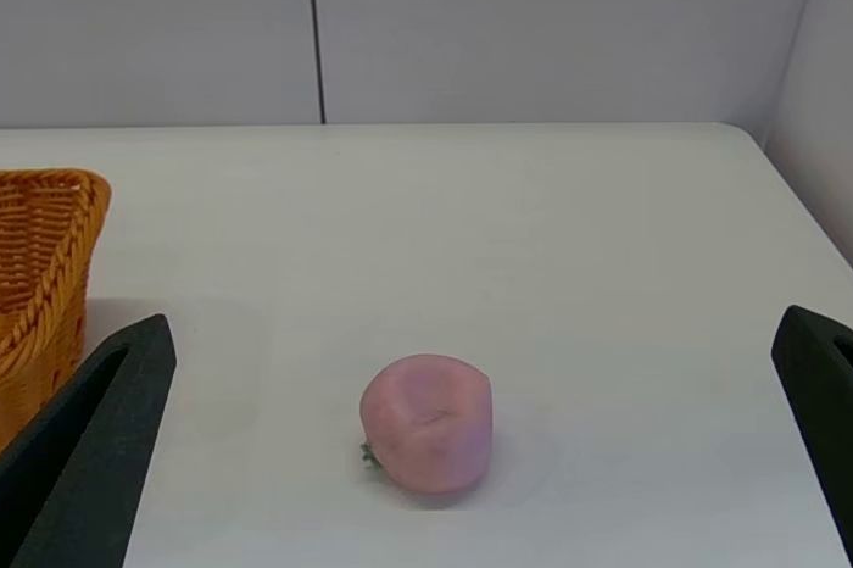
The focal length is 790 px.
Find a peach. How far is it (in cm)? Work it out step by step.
Position in the image: (428, 393)
Edges: (425, 355), (425, 493)
Apparent size = 493 - 355 = 138 px
Real size: about 6.3 cm
Depth = focal length * real size / apparent size = 790 * 6.3 / 138 = 36.1 cm
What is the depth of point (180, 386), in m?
0.438
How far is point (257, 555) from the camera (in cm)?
34.7
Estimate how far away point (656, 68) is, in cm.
66.7
